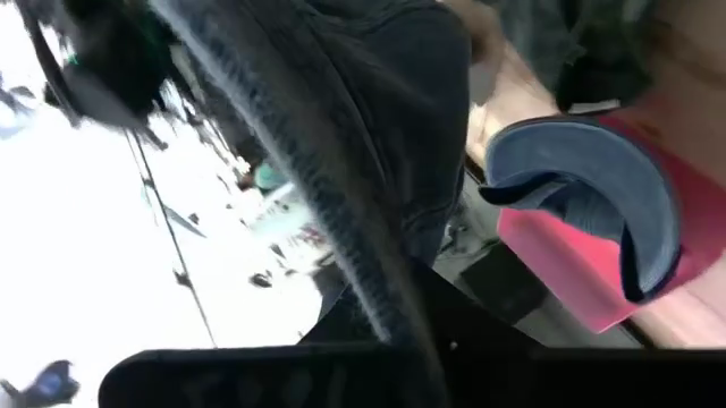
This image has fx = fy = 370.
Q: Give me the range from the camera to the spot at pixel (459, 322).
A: Approximately 67 millimetres.
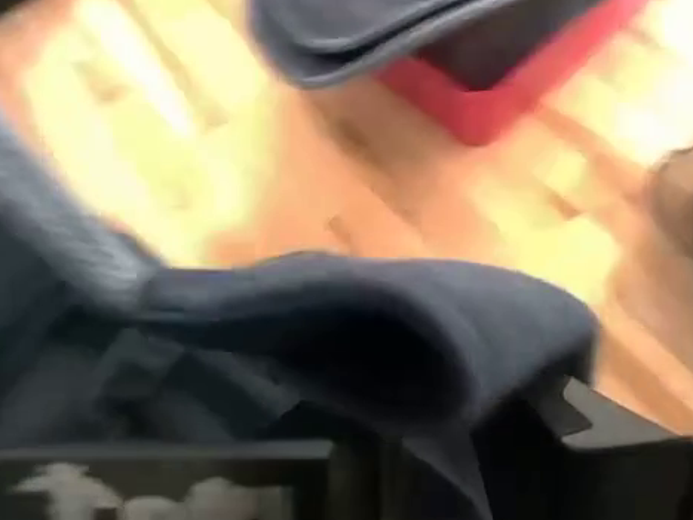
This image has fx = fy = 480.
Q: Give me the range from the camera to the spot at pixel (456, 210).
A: Approximately 323 millimetres.
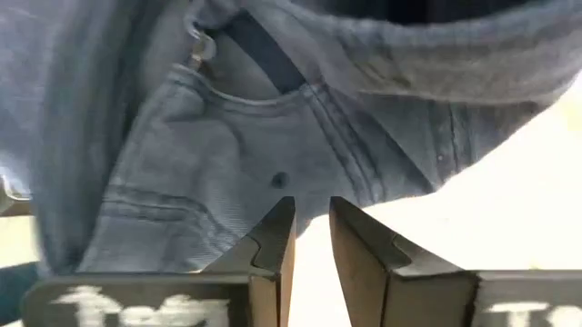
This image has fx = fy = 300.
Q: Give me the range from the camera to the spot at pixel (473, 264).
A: Approximately 218 millimetres.
